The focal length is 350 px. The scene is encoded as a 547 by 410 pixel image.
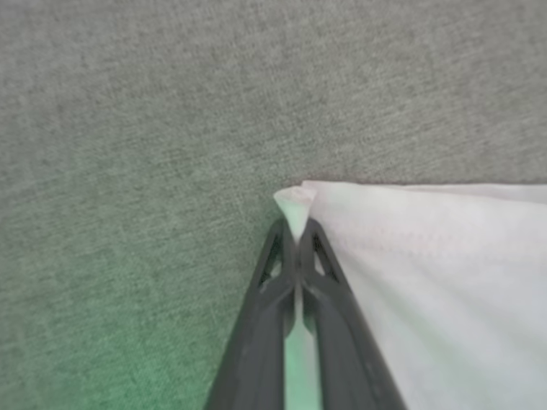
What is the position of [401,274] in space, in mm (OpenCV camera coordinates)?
(35, 19, 98)

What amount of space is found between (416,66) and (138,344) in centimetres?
12.3

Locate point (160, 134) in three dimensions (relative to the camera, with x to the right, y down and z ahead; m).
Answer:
(-0.035, -0.022, 0.110)

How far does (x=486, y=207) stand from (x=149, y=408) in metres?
0.12

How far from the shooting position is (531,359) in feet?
0.32

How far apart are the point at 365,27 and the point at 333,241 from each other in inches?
2.75

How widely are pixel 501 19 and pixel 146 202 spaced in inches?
5.16

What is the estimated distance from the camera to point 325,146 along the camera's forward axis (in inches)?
4.34

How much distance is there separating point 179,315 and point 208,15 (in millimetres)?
94

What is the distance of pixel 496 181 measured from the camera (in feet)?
0.36

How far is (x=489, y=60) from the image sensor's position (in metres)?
0.11

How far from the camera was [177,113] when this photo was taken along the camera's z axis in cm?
11.0

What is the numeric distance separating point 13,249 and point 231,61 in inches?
3.43

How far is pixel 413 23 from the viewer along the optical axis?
0.358 feet

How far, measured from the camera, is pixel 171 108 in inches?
4.34

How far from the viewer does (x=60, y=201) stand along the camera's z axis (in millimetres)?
111

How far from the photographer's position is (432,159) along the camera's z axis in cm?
11.0

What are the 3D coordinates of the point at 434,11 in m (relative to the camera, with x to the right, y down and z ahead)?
(0.053, -0.064, 0.109)
